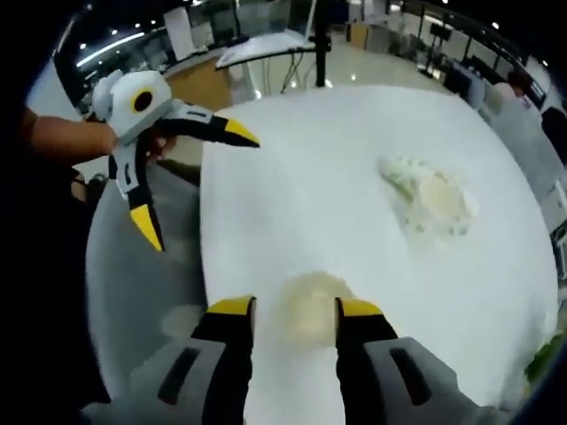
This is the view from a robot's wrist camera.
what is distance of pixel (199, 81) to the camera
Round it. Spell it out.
One hundred twenty-eight centimetres

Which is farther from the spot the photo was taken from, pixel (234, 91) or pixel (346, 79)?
Pixel (346, 79)

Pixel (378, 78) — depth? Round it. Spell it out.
Two hundred twenty-four centimetres

